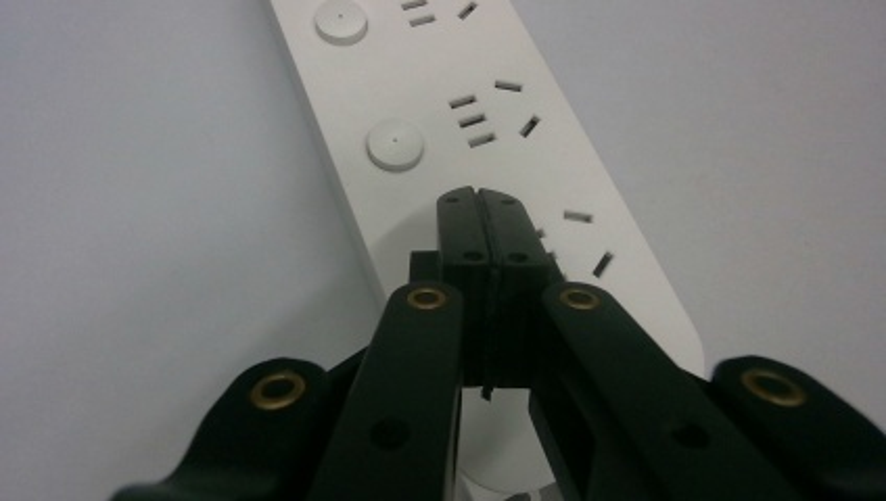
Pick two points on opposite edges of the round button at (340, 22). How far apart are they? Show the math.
Real size ≈ 1.4 cm
Edges: (316, 22), (366, 22)
Size in pixels = 366 - 316 = 50 px
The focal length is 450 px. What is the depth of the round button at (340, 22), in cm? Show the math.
Depth = focal length × real size / size in pixels = 450 × 1.4 / 50 = 12.6 cm
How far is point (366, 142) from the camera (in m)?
0.117
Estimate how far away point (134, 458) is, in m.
0.116
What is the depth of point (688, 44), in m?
0.179
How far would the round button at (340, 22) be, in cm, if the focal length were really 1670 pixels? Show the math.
Depth = focal length × real size / size in pixels = 1670 × 1.4 / 50 = 46.8 cm
